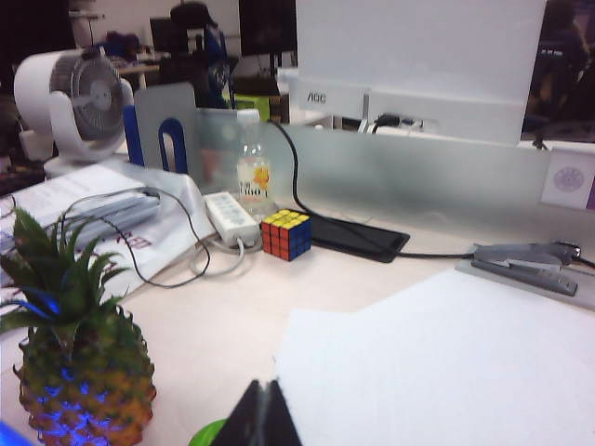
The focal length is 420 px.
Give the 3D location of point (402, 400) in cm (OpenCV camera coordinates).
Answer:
(9.7, 17.5, 41.4)

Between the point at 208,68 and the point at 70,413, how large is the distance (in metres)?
0.857

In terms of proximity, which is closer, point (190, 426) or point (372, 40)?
point (190, 426)

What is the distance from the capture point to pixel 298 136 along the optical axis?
0.822 metres

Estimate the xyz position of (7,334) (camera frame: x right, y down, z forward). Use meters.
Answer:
(-0.354, 0.135, 0.507)

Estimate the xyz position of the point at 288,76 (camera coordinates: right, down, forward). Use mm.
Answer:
(-36, -370, 1079)

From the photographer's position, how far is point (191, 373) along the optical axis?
0.455 meters

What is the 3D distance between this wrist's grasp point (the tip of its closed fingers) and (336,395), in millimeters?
356

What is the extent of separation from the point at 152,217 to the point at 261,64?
3.570 m

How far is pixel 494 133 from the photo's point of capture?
762 mm

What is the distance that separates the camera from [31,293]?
0.302m

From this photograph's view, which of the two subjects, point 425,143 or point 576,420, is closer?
point 576,420

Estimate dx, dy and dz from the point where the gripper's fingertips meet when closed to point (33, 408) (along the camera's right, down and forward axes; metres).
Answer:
(-0.194, 0.103, 0.222)

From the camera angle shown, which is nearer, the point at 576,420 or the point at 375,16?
the point at 576,420

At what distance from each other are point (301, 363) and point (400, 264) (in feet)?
0.837

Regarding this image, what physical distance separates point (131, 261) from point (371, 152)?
44.0cm

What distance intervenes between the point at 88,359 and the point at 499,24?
2.480 ft

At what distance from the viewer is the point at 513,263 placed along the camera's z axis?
0.599 meters

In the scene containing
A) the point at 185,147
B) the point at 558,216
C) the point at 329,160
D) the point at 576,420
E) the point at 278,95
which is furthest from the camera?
the point at 278,95

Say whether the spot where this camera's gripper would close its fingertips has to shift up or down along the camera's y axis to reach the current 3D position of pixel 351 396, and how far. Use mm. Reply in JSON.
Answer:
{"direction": "down", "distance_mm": 136}

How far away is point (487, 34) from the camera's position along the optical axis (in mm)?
721

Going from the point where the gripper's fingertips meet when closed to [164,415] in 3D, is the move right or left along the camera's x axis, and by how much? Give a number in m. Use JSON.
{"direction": "left", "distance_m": 0.124}

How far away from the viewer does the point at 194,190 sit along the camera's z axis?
77.3 centimetres

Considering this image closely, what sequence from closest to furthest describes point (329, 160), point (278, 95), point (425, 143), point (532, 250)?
point (532, 250)
point (425, 143)
point (329, 160)
point (278, 95)

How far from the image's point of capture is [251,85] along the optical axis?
1.097 meters

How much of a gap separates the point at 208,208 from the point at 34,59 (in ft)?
1.679

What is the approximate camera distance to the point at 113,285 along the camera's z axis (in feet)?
1.909
